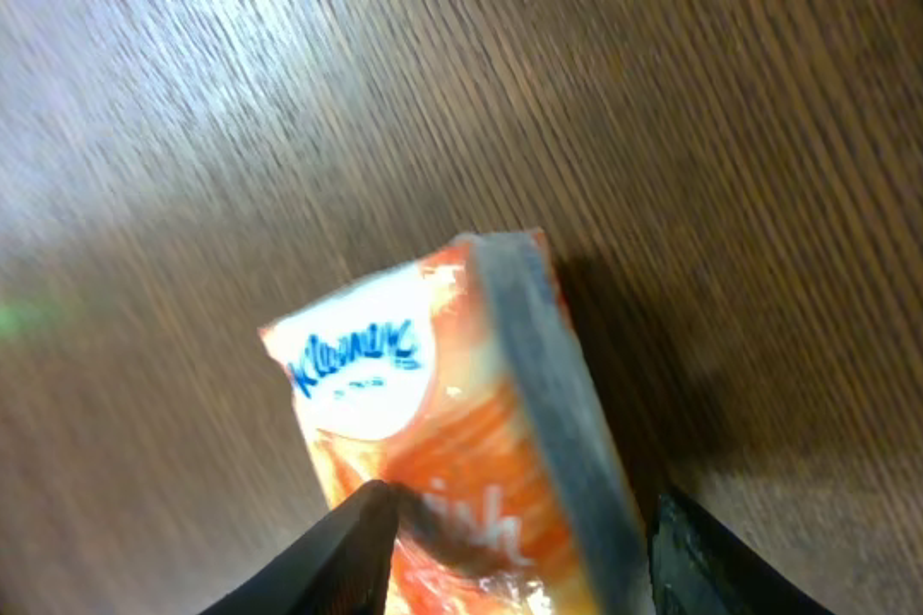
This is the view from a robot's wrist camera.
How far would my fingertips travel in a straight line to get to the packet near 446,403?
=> That's about 3.0 centimetres.
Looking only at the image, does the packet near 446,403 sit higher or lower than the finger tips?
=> The packet near 446,403 is higher in the image.
